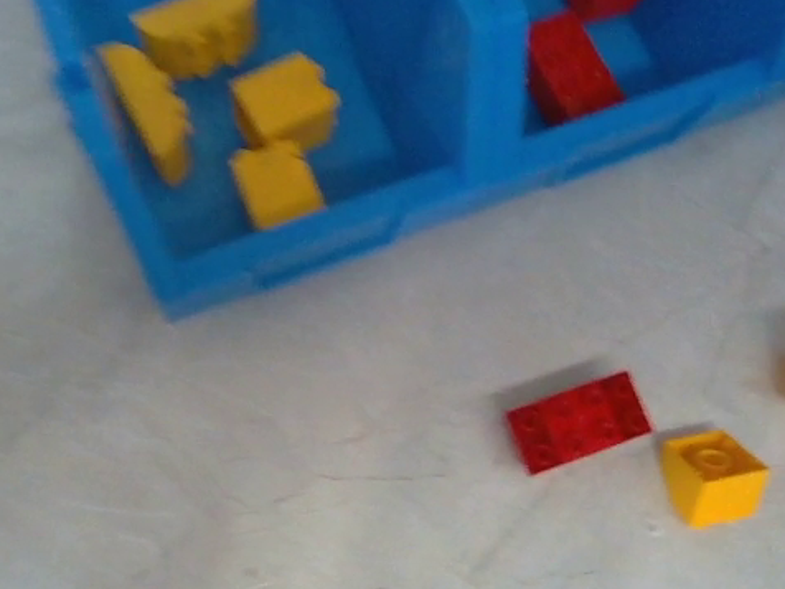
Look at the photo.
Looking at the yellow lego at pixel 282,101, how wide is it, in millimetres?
49 millimetres
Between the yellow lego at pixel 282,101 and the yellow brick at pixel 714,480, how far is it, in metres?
About 0.263 metres.
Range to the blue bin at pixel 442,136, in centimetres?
Depth: 27.9 centimetres.
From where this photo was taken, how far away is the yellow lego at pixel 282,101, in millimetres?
Close to 304 millimetres.
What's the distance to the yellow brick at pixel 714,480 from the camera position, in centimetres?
I'd say 28.8 centimetres.
